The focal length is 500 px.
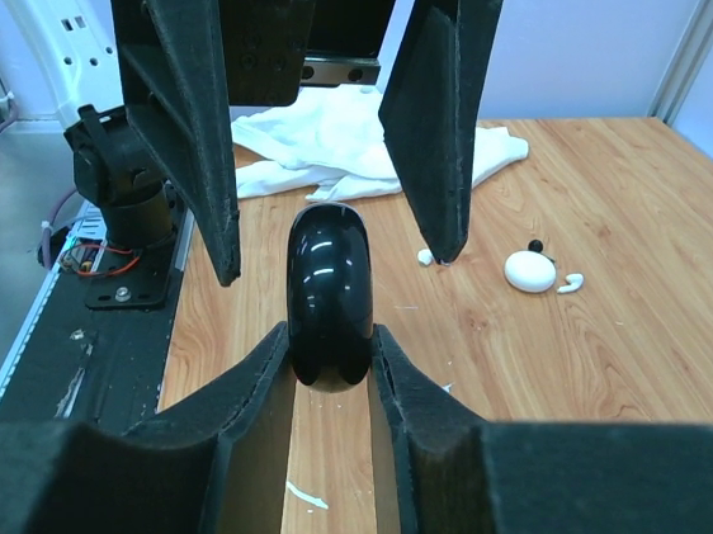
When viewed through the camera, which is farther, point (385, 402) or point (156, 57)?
point (156, 57)

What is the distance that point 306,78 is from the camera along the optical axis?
0.185 m

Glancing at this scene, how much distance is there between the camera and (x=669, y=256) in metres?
0.537

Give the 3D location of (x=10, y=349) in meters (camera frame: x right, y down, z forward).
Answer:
(-0.288, 0.069, 0.405)

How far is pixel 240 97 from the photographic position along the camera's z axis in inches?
6.94

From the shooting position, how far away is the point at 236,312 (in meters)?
0.450

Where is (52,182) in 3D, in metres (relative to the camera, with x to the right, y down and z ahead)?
(-0.369, -0.103, 0.592)

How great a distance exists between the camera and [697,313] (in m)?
0.473

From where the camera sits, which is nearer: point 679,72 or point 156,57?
point 156,57

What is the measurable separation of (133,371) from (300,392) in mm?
137

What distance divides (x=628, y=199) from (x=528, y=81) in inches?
10.47

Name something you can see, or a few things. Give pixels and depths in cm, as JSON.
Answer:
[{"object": "white earbud", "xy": [572, 280], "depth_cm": 49.1}, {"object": "glossy black charging case", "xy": [329, 293], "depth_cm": 11.2}, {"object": "white round case", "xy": [532, 270], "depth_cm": 48.0}]

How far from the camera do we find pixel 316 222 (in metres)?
0.122

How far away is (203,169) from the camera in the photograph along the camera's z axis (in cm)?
12.4

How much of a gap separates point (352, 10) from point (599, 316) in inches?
15.59

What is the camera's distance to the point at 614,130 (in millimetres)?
765

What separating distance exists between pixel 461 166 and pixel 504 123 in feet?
2.202

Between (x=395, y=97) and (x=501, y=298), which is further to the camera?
(x=501, y=298)
